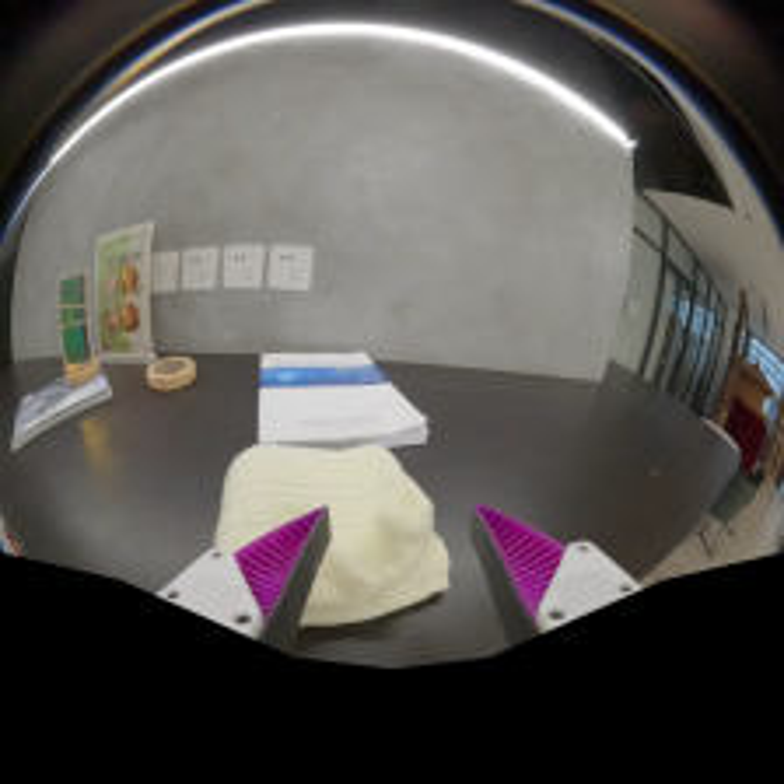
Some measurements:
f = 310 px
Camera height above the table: 220 millimetres
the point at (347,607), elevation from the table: 19 millimetres
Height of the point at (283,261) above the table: 202 millimetres
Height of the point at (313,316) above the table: 90 millimetres
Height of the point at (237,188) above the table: 365 millimetres
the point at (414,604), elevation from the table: 0 millimetres
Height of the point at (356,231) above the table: 274 millimetres
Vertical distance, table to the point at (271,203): 326 millimetres
